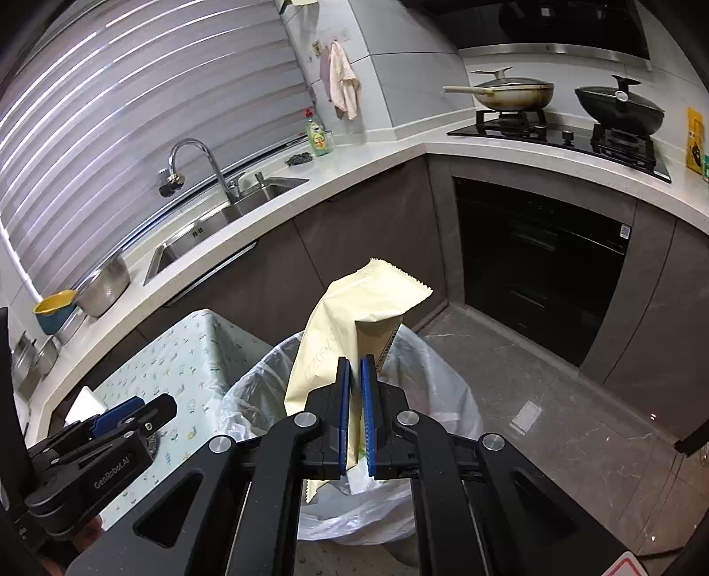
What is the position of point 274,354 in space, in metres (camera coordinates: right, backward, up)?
(-0.107, -0.343, -0.074)

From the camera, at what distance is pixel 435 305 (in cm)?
120.7

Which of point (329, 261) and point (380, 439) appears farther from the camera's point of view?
point (329, 261)

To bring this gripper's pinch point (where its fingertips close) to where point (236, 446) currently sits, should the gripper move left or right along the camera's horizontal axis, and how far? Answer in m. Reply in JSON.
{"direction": "left", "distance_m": 0.036}

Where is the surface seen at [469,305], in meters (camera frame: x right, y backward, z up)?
(0.508, -1.156, -0.034)

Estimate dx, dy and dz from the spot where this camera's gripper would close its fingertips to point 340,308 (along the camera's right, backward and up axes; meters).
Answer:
(-0.009, -0.005, 0.032)

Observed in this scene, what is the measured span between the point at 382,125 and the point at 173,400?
3.452 ft

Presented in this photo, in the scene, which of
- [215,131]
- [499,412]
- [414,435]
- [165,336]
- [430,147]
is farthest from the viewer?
[215,131]

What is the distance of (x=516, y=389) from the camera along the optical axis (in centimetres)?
88.2

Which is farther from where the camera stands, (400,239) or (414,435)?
(400,239)

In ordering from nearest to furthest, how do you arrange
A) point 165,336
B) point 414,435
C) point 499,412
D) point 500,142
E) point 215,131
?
point 414,435 < point 165,336 < point 500,142 < point 499,412 < point 215,131

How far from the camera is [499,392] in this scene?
0.903m

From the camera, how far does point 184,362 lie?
1.294ft

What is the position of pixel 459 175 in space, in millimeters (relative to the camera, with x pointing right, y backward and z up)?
(329, -772, 392)

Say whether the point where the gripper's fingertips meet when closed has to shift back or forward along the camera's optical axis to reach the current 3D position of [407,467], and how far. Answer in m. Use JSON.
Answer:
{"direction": "back", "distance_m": 0.065}

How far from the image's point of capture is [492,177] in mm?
674

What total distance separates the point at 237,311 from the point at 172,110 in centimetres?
94.4

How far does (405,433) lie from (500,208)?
844 millimetres

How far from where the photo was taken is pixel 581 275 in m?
0.598

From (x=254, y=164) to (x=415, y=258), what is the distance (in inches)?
32.33

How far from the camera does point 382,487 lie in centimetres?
20.1

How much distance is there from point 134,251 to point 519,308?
1.572 m

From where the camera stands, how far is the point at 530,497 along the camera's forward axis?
4.6cm

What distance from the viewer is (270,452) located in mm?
63

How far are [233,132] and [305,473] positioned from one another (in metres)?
1.304

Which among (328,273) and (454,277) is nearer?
(328,273)

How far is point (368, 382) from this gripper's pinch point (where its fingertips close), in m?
0.029
